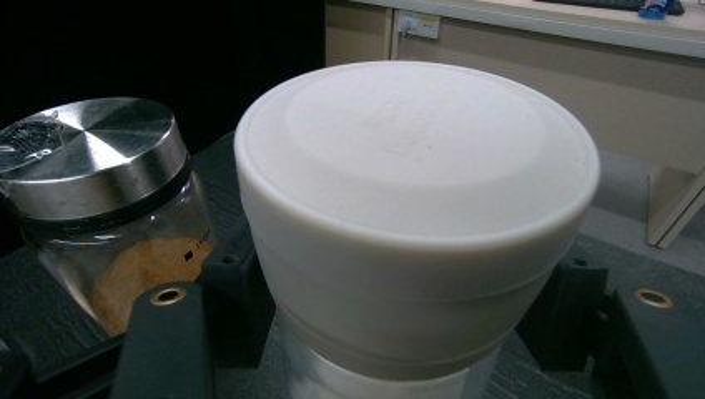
Need the farther of the surface at [418, 29] and the surface at [24, 323] from the camera.
surface at [418, 29]
Tell me which of the surface at [341, 35] and the surface at [438, 35] sits nearer to the lens.
surface at [438, 35]
how much behind the surface at [541, 50] is the surface at [413, 29]
I need it in centimetres. Digits only.
25
How far apart, point to point, are the surface at [24, 323] and the surface at [416, 30], in centimetres? Digits only.
156
What distance separates the surface at [416, 30] from the camera, in centimetres? Digits only.
153
